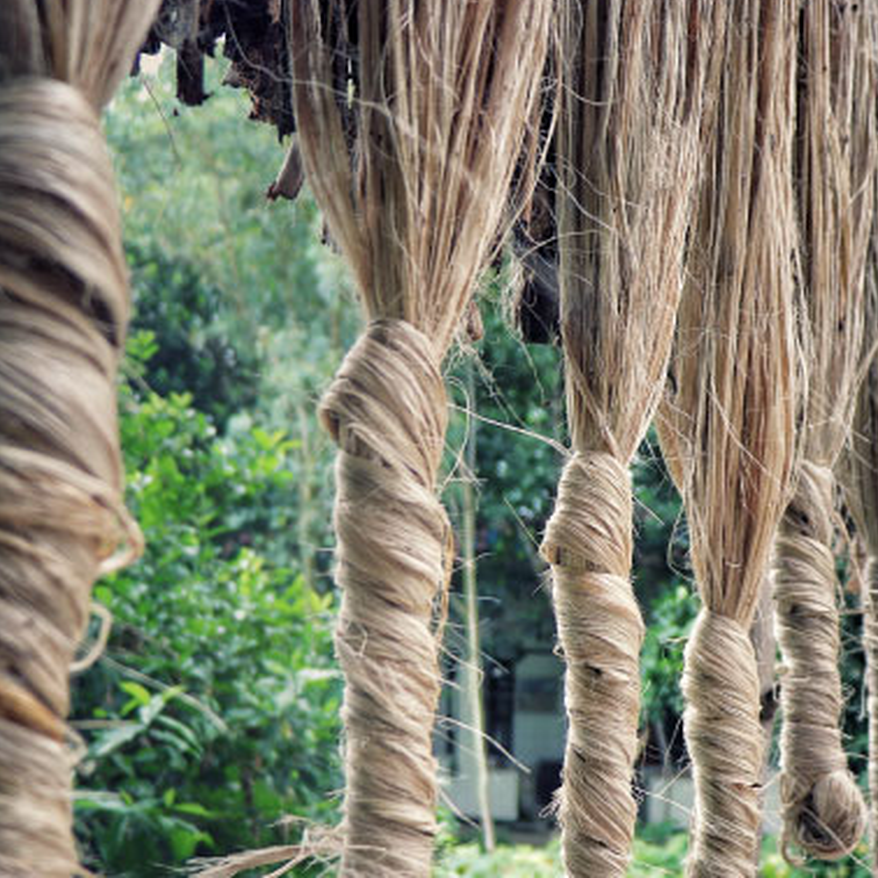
Query: Please work out how wide the coiled rope wrap near (x=389, y=588) is. Measure in m. Round it.
Result: Somewhere near 0.1 metres.
Query: What's the camera's distance to the coiled rope wrap near (x=389, y=588)? Measure in m. Round it.
Result: The camera is 1.9 metres from the coiled rope wrap near (x=389, y=588).
Query: The twisted fiber rope near (x=814, y=677) length? Measure in m. Round it.
Result: 0.5 metres end to end.
